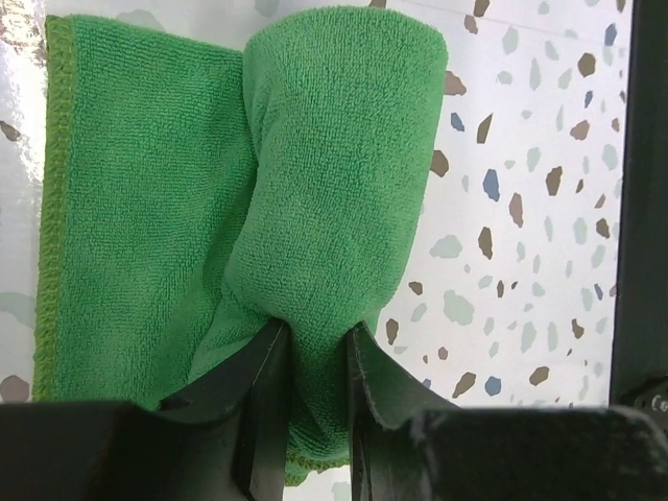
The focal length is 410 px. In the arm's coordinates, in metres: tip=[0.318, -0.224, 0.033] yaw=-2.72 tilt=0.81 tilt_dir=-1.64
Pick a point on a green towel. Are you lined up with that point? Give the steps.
Green towel: pixel (231, 190)
Going straight down, the gripper lands at: (295, 305)
Offset right in the image ≈ -0.026 m
Offset up in the image ≈ 0.047 m
Image right, in the arm's axes = (cos(yaw), sin(yaw)) = (cos(-2.72), sin(-2.72)) = (-0.912, -0.409)
Image up, in the arm's axes = (-sin(yaw), cos(yaw)) = (0.409, -0.912)
Move = offset right × image right + offset up × image up = -0.026 × (-0.912, -0.409) + 0.047 × (0.409, -0.912) = (0.043, -0.032) m
Target = tip + move = (0.318, -0.224) + (0.043, -0.032) = (0.361, -0.256) m
Distance to move = √(0.043² + (-0.032)²) = 0.054 m
Lined up (within 0.02 m)? 0.054 ≥ 0.02, so no
